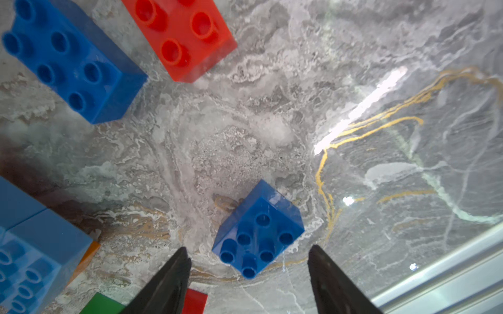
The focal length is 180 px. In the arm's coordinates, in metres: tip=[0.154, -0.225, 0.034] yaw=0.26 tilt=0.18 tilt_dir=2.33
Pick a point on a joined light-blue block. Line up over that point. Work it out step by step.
Joined light-blue block: pixel (55, 39)
Going straight down, the gripper lands at: (250, 246)
Error right in the picture ≈ -0.085 m
Error up in the picture ≈ 0.098 m
Picture right, in the arm's axes = (cos(yaw), sin(yaw)) = (cos(0.26), sin(0.26)) = (0.966, 0.257)
Picture up, in the arm's axes = (-sin(yaw), cos(yaw)) = (-0.257, 0.966)
Move = error right × picture right + error up × picture up = -0.085 × (0.966, 0.257) + 0.098 × (-0.257, 0.966) = (-0.107, 0.073) m
New position = tip + move = (0.154, -0.225) + (-0.107, 0.073) = (0.047, -0.152) m
Length of the move = √((-0.107)² + 0.073²) = 0.130 m
Lined up to begin with (within 0.02 m)? 0.130 ≥ 0.02, so no
